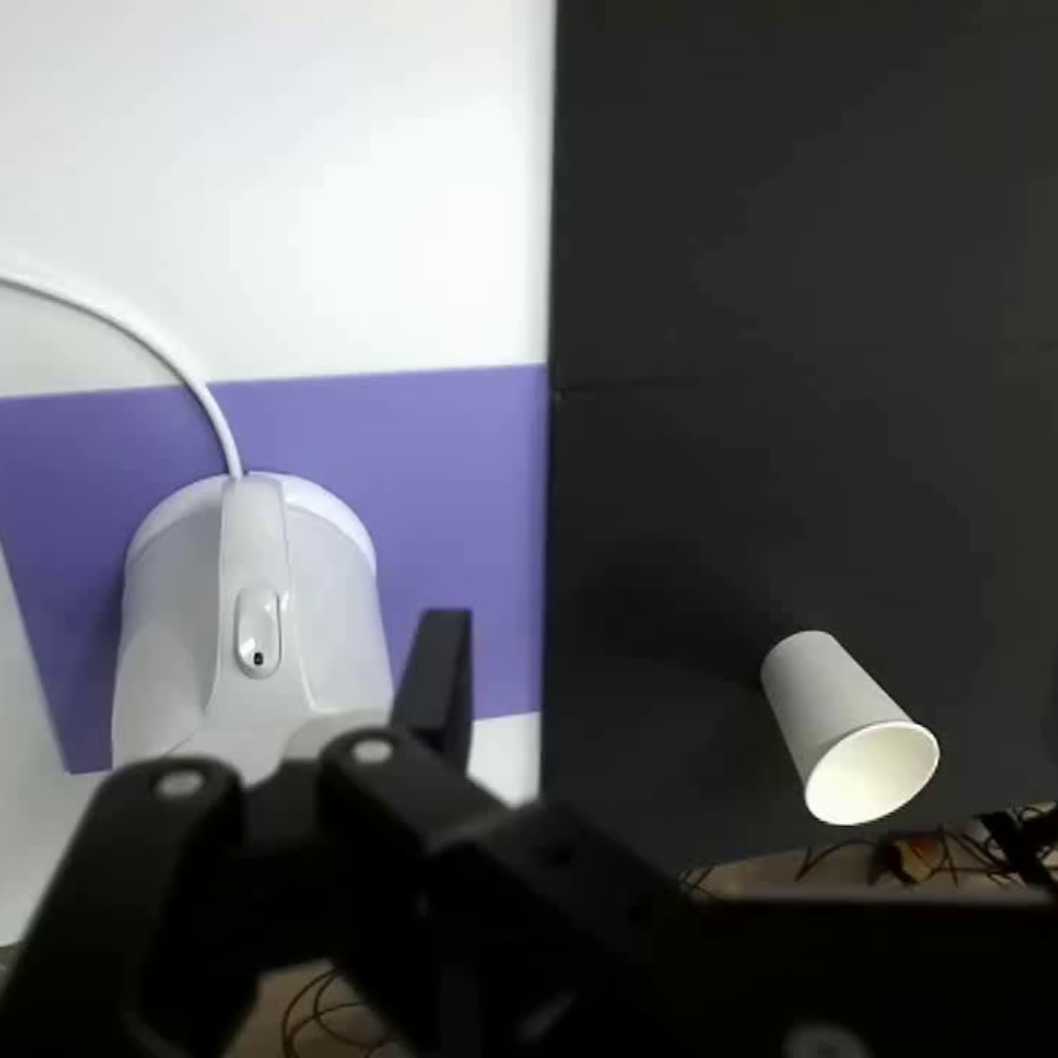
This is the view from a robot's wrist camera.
To fit around the white paper cup, the fingers should spread 7.5 centimeters.
End to end, the white paper cup spans about 12.8 centimeters.
Looking through the camera, the white paper cup is about 67.3 centimeters away.
